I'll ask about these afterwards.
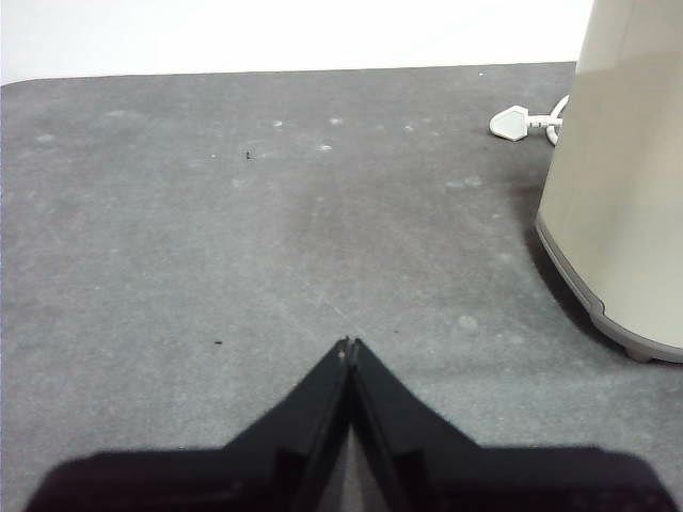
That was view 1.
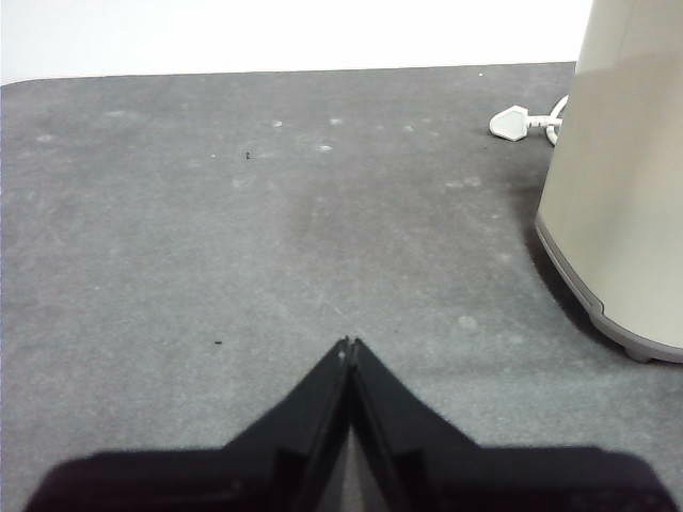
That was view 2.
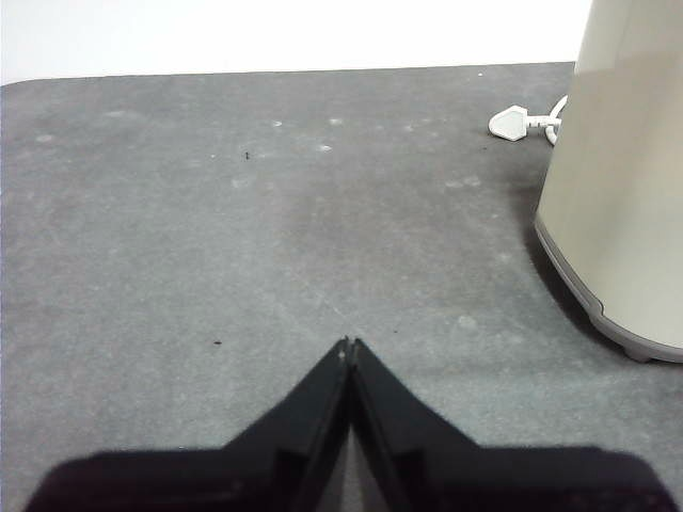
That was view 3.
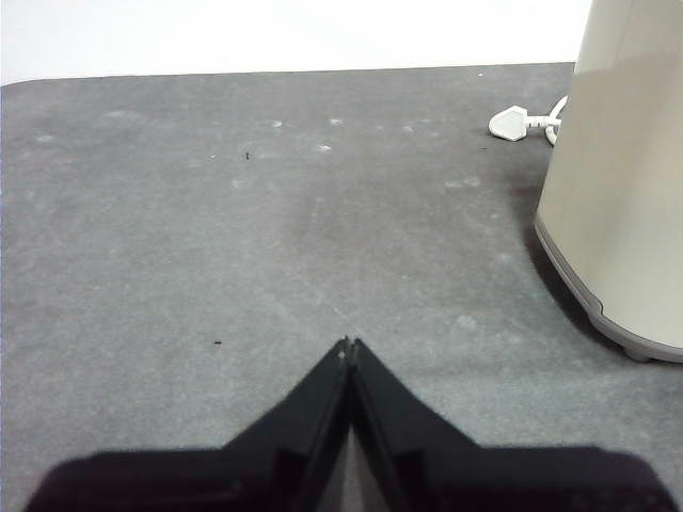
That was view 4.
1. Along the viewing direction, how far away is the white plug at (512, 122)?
49.6 centimeters
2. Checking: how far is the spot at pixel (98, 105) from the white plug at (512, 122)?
47.2 centimeters
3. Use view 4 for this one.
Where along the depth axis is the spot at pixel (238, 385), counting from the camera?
24.9 centimeters
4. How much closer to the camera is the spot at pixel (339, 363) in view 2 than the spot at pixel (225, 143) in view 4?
37.7 centimeters
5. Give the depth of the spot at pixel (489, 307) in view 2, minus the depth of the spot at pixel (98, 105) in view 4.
-28.3 centimeters
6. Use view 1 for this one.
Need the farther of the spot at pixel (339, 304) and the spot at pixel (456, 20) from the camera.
the spot at pixel (456, 20)
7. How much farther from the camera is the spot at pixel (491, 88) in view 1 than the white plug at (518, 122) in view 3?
13.0 centimeters
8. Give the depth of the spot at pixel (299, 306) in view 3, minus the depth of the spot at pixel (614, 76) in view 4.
6.1 centimeters
